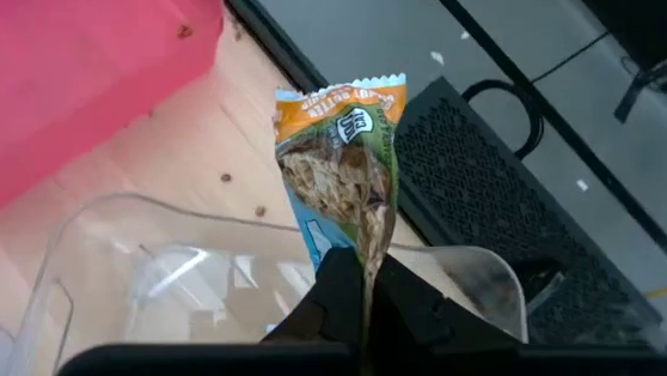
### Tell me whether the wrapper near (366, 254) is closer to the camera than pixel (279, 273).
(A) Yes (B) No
(A) Yes

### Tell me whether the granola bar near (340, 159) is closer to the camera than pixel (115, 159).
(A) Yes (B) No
(A) Yes

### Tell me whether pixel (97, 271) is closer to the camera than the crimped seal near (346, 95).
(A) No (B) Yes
(A) No

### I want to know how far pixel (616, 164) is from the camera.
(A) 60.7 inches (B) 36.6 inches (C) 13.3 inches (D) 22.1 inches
(A) 60.7 inches

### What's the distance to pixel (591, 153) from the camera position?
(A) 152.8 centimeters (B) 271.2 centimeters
(A) 152.8 centimeters

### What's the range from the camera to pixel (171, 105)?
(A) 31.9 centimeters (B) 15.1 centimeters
(A) 31.9 centimeters

